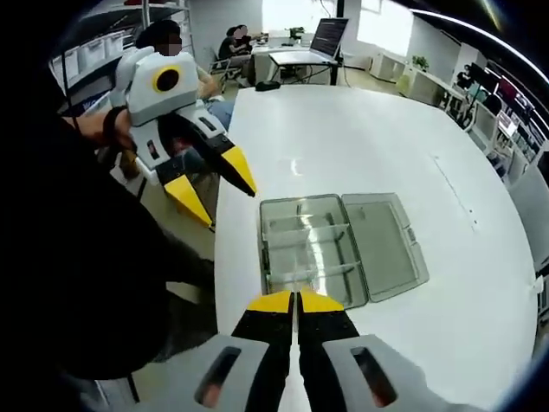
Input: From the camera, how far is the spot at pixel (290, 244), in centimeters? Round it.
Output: 27 cm
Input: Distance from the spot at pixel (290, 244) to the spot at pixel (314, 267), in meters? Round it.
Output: 0.05 m
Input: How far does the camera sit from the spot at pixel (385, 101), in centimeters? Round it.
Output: 59 cm
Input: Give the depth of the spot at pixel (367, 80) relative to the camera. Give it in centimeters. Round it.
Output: 302 cm
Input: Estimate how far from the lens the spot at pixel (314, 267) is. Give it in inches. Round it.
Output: 10 in
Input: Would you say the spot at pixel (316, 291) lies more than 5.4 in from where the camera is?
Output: yes
